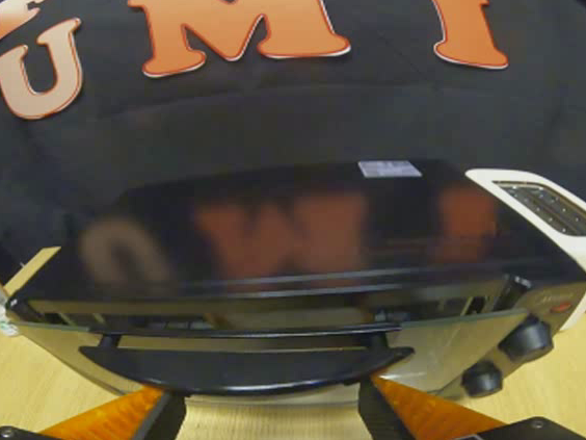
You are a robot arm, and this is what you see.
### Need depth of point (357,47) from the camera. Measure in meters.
0.507 m

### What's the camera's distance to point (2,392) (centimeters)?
31.0 cm

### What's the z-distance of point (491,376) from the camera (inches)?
7.4 in

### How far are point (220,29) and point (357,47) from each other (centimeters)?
23.3 cm

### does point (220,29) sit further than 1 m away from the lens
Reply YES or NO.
NO

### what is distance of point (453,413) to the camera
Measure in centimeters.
9.4 cm

